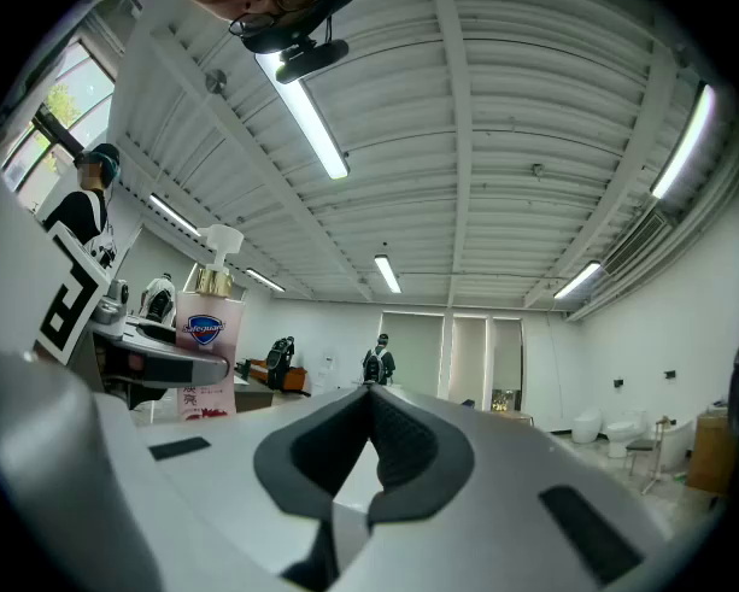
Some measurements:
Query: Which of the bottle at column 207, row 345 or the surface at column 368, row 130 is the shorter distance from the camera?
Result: The bottle at column 207, row 345
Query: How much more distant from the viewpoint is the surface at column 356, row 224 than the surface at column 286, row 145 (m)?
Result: ~1.05 metres
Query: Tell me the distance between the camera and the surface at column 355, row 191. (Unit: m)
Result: ~1.98 metres
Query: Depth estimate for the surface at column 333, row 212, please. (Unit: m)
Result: ~2.36 metres
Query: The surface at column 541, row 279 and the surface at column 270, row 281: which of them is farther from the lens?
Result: The surface at column 270, row 281
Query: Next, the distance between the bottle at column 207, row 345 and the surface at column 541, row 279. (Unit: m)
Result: ~4.18 metres
